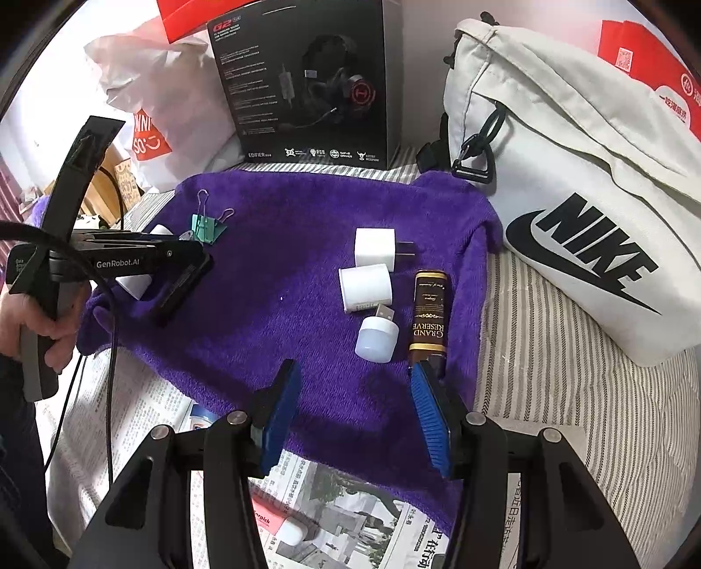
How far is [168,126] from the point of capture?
0.222 metres

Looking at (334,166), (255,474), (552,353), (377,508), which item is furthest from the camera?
(334,166)

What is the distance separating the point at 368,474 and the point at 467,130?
0.236 meters

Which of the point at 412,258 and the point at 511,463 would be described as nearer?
the point at 511,463

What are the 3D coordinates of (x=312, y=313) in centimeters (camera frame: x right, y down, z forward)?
(-3.1, 1.1, 18.8)

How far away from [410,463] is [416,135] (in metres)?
0.378

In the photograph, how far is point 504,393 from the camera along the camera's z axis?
0.488 feet

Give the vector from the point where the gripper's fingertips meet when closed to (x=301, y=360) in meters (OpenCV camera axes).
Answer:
(-0.037, 0.004, 0.040)

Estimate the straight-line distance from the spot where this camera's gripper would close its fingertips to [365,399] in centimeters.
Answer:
3.4

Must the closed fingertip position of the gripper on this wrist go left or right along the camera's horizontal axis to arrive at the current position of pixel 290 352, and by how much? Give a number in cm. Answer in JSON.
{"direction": "left", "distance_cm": 4.5}

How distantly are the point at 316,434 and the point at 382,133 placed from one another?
288 mm

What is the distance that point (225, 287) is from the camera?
0.208 m

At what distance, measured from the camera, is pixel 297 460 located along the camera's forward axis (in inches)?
5.44

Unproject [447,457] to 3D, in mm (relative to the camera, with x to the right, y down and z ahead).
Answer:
(27, 47, 66)

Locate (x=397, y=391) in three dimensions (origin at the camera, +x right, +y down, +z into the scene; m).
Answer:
(0.025, 0.056, 0.153)

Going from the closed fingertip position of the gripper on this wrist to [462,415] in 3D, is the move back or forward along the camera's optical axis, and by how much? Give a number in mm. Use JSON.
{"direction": "back", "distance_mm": 52}

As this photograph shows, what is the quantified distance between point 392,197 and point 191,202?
0.235m

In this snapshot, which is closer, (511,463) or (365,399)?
(511,463)

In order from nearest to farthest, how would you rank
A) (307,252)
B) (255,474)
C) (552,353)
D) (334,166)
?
(255,474) < (552,353) < (307,252) < (334,166)

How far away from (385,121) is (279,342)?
9.55 inches

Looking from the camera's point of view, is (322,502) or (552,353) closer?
(322,502)

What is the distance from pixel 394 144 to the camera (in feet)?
0.967

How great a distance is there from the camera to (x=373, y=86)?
0.685ft

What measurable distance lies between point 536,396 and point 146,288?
0.343m

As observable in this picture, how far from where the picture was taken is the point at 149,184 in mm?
324

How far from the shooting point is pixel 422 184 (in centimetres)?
21.6

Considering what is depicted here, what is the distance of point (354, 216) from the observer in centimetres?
23.4
